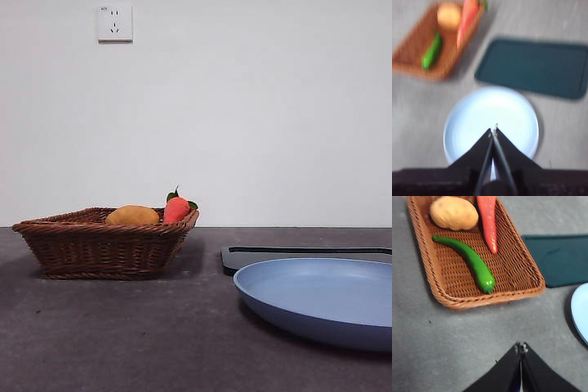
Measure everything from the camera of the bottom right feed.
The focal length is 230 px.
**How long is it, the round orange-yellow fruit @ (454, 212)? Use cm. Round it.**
9 cm

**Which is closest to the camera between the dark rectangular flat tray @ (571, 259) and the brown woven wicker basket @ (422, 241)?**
The brown woven wicker basket

